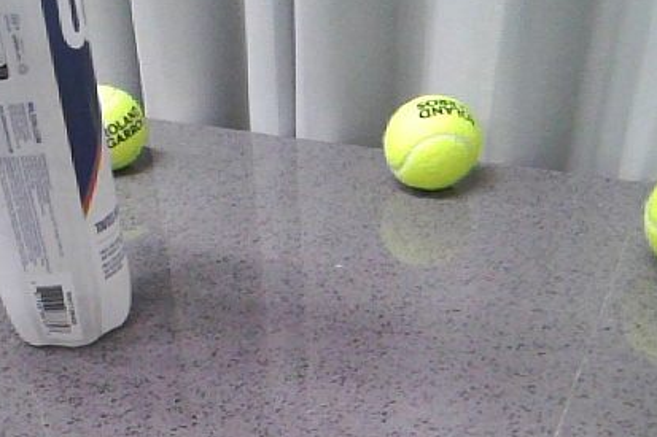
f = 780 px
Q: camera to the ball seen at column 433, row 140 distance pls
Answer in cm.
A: 55.2
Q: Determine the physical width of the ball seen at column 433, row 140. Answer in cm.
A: 6.8
